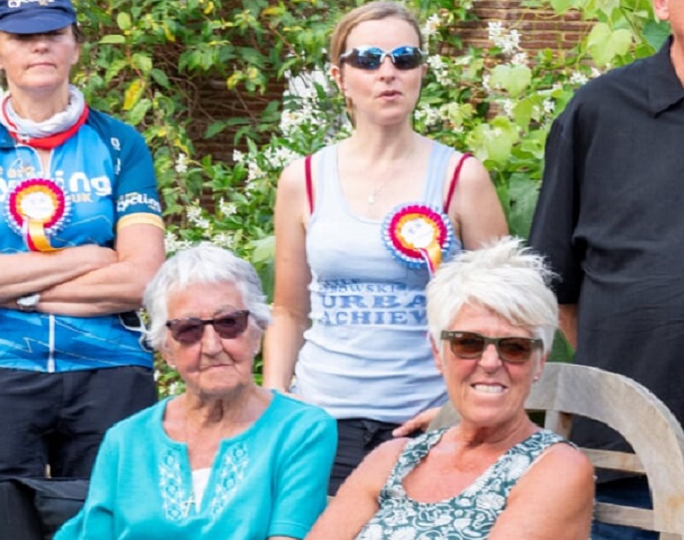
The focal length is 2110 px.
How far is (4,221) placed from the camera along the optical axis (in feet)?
16.4

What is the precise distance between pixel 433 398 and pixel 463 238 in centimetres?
34

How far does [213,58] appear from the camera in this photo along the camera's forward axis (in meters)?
7.91

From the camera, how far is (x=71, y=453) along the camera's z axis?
5.08 m

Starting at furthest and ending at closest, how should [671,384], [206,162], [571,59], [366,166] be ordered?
[206,162], [571,59], [366,166], [671,384]

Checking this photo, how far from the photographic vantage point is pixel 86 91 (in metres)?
7.78

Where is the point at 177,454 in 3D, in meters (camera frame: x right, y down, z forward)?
(-0.33, 0.37, 4.26)

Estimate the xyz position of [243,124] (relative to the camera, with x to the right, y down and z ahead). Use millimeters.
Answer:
(-395, -588, 8504)

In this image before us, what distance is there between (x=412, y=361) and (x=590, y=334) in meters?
0.58

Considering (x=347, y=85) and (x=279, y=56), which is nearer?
(x=347, y=85)

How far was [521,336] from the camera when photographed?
3781 mm

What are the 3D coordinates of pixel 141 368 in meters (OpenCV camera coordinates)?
(-0.48, 0.24, 5.09)

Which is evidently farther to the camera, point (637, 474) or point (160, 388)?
point (160, 388)

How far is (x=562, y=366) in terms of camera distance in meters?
3.92

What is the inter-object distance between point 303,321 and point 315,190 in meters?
0.32

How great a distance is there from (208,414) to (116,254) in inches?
34.1

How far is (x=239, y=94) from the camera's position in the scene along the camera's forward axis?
8.63m

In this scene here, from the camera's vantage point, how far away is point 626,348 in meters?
3.88

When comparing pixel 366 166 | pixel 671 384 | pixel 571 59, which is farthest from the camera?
pixel 571 59

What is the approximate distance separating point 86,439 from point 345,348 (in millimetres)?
888

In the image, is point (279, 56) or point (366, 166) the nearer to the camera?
point (366, 166)

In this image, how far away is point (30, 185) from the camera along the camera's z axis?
5.01 m

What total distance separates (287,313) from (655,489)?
1.19 m
